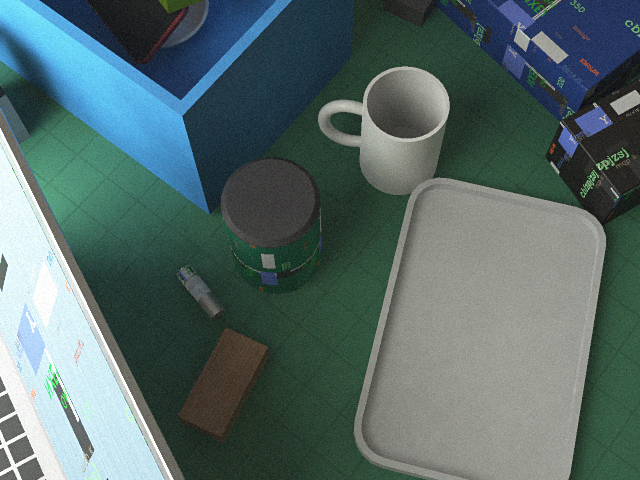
Would you mind estimating how wide the block @ (224, 385) is?
A) 62 mm B) 41 mm
-> B
Can I get the width of the can?
A) 70 mm B) 41 mm
-> A
What distance separates the can from the camera?
A) 1355 mm B) 711 mm C) 373 mm
-> B
What is the distance between the tray @ (482, 337) and the battery @ (201, 292), measured point to point?
A) 231 mm B) 338 mm C) 157 mm
-> A
From where this photo was taken, how far away is the block @ (224, 385)?
A) 753 mm B) 388 mm C) 2840 mm D) 1462 mm
-> A
Length of the block @ (224, 385)?
A) 43 mm B) 23 mm C) 80 mm D) 149 mm
-> C
